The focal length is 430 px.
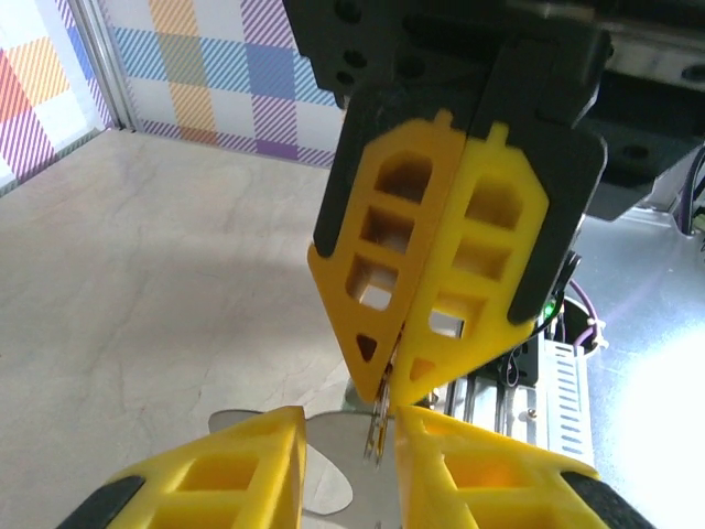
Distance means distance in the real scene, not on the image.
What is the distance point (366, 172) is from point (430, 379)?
0.047 m

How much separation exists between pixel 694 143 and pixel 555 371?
41.4 cm

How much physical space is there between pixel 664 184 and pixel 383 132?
0.757 m

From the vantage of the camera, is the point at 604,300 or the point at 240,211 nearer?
the point at 604,300

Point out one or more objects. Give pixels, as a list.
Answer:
- wire ring [377, 429]

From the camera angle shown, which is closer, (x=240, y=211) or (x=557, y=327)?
(x=557, y=327)

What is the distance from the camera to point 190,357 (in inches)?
18.22

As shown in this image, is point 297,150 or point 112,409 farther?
point 297,150

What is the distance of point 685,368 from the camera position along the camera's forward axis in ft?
1.526

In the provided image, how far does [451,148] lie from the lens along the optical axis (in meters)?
0.087

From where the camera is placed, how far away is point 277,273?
22.00 inches

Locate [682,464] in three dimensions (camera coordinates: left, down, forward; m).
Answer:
(-0.308, 0.182, 0.393)

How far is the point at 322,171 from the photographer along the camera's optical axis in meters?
0.742

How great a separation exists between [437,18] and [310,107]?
730 mm

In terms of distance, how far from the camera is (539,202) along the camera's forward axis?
0.277ft

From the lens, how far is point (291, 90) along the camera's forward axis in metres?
0.765

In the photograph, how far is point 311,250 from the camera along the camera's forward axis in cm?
9.7

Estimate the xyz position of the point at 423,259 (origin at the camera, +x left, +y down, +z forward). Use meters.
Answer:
(-0.016, -0.001, 0.090)
